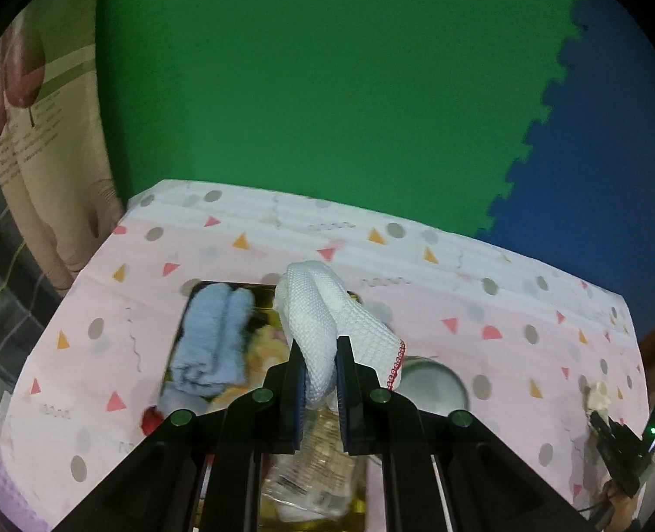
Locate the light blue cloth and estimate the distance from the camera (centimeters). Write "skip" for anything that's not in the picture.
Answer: (211, 341), 18.9 cm
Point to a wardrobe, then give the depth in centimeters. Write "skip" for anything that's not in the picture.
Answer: skip
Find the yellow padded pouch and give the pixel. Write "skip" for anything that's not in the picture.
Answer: skip
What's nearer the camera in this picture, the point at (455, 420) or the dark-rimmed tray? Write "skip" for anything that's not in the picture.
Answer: the point at (455, 420)
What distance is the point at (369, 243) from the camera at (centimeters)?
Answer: approx. 38.3 cm
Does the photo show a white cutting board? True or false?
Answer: false
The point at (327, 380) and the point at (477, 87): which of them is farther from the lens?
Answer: the point at (477, 87)
